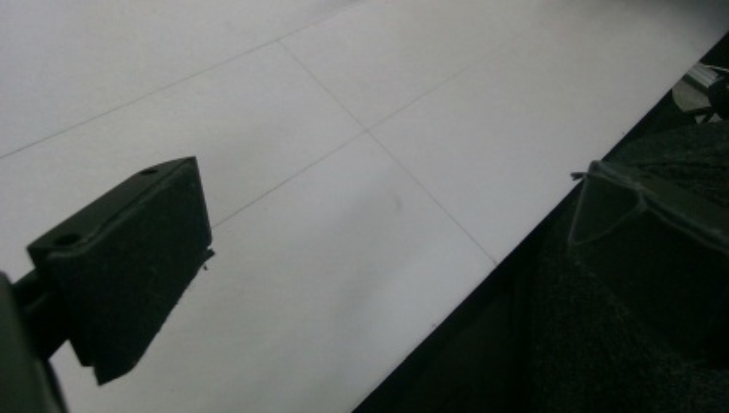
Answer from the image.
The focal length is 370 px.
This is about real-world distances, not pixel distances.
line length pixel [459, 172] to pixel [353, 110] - 7.6 centimeters.
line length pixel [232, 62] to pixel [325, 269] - 14.6 centimeters.
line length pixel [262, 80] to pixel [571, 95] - 21.9 centimeters.
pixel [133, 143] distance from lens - 19.8 centimeters.
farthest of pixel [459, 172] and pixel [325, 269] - Pixel [459, 172].
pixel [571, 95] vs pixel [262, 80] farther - Pixel [571, 95].
